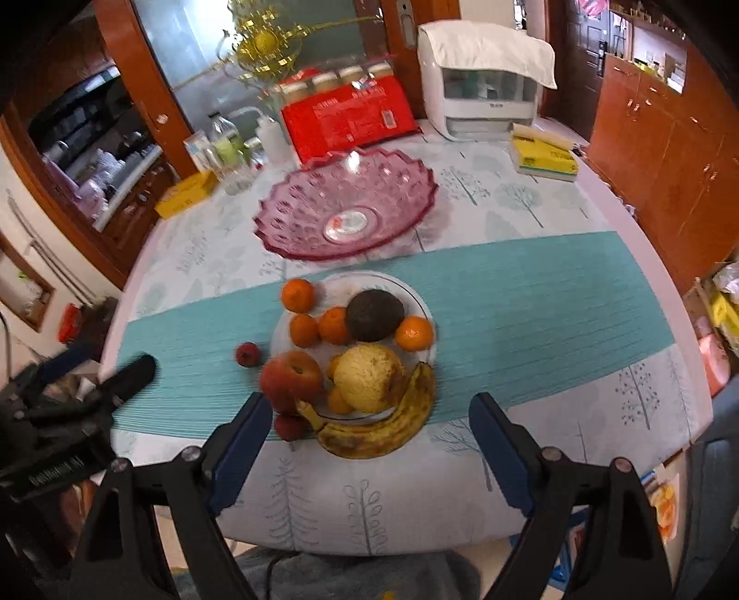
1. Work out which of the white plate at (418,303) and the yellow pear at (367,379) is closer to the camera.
The yellow pear
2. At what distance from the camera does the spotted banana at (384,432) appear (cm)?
24.9cm
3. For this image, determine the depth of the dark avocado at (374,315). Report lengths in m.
0.278m
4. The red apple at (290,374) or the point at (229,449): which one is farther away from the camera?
The red apple at (290,374)
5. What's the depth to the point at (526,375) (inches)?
10.9in
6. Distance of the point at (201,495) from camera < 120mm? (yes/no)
Yes
